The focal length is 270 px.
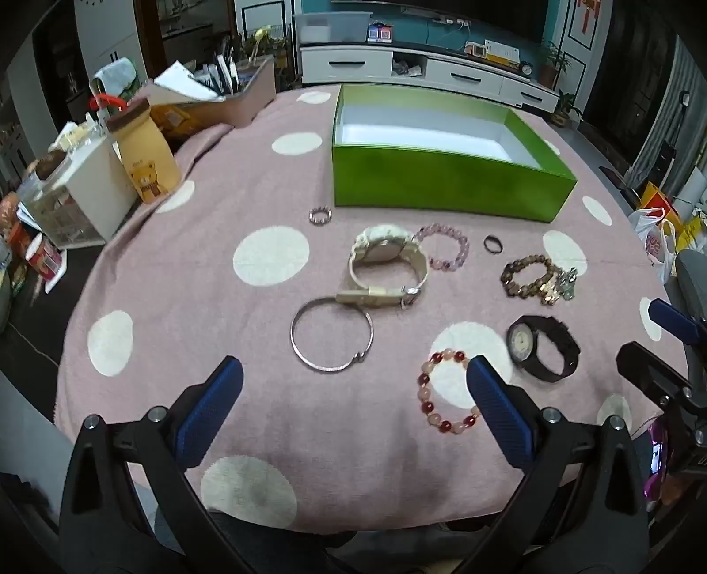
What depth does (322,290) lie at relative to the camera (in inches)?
8.60

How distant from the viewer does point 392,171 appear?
0.232 m

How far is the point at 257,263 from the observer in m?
0.232

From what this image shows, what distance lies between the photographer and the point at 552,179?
218 millimetres

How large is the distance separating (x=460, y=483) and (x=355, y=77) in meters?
1.995

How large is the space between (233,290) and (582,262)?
1.254 ft

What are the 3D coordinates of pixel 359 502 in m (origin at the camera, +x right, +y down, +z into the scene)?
(0.004, 0.144, 0.131)

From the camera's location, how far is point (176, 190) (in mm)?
295

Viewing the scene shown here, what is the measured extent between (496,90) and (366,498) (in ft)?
7.479

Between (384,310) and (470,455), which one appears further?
(384,310)

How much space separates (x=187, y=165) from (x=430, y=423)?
1.384 ft

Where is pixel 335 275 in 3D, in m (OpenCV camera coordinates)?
(-0.015, -0.004, 0.227)

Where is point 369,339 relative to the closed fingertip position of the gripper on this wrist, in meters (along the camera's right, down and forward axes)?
(0.012, 0.009, 0.064)

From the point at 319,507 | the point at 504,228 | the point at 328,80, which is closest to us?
the point at 319,507

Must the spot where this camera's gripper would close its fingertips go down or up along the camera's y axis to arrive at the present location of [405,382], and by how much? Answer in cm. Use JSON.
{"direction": "down", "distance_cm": 3.7}

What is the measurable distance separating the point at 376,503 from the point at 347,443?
0.048m

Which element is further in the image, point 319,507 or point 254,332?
point 254,332

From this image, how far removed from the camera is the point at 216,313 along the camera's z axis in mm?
204

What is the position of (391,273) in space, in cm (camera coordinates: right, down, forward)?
(3.2, -0.5, 22.9)

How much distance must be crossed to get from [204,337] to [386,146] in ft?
0.720

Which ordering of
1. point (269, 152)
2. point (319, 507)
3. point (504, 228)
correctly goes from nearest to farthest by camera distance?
1. point (319, 507)
2. point (504, 228)
3. point (269, 152)

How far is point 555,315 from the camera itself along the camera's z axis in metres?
0.206

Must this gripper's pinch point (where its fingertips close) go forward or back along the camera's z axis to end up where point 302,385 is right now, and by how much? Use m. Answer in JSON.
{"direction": "forward", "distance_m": 0.046}

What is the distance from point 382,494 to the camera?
0.442 ft

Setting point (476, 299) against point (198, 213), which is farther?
point (198, 213)

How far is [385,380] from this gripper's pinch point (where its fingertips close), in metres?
0.065

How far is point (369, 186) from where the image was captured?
9.81 inches
